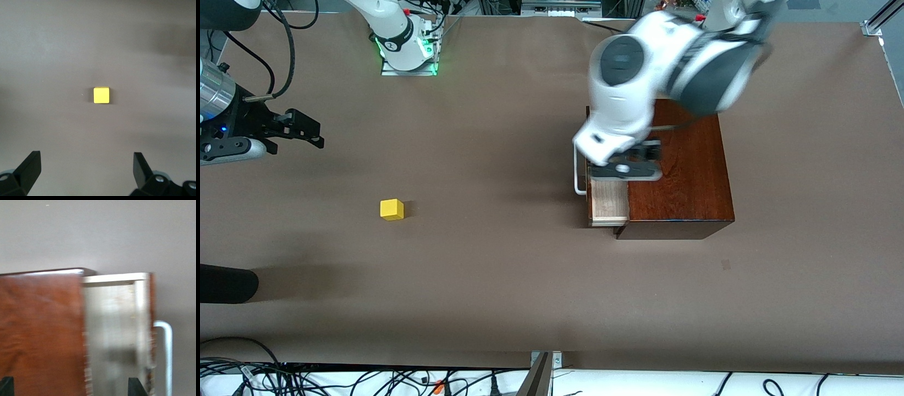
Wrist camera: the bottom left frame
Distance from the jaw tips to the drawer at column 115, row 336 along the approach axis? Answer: Roughly 17.6 cm ahead of the tips.
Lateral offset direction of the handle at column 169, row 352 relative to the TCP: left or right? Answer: Confirmed: right.
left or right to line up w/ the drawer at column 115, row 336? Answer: I'd say right.
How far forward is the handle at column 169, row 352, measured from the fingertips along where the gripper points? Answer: Roughly 29.0 cm.
